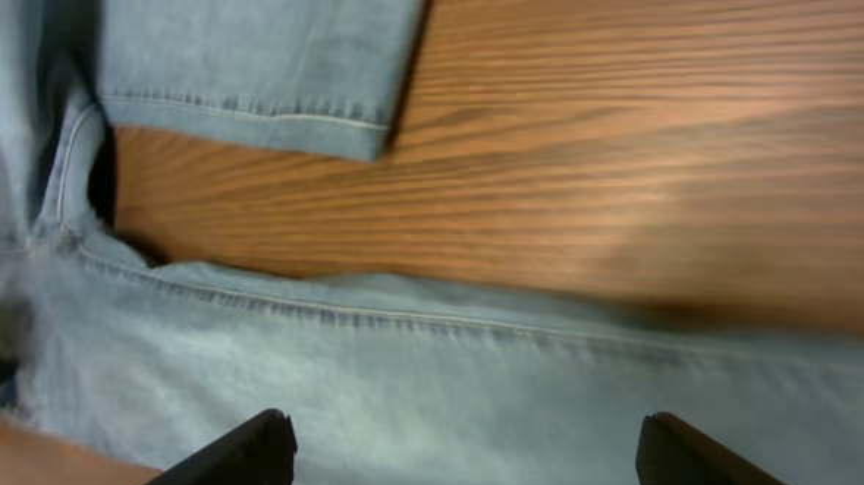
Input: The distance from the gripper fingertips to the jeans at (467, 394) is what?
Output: Close to 0.190 m.
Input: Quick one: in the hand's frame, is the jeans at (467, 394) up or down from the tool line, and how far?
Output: Shift 0.116 m down.
